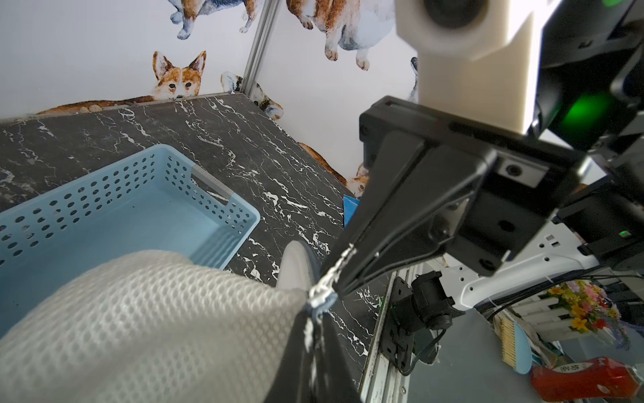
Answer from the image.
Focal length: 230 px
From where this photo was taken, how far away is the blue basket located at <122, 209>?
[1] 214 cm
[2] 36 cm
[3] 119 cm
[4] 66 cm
2
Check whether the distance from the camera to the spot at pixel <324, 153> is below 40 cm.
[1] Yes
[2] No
2
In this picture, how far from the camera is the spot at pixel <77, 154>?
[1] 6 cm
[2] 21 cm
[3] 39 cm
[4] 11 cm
3
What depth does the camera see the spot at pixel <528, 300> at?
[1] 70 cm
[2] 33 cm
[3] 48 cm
1
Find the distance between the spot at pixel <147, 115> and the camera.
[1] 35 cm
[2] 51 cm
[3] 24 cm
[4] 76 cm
2
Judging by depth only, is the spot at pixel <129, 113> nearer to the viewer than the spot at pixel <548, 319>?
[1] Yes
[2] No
1
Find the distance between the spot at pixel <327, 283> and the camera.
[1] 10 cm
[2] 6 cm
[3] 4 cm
1
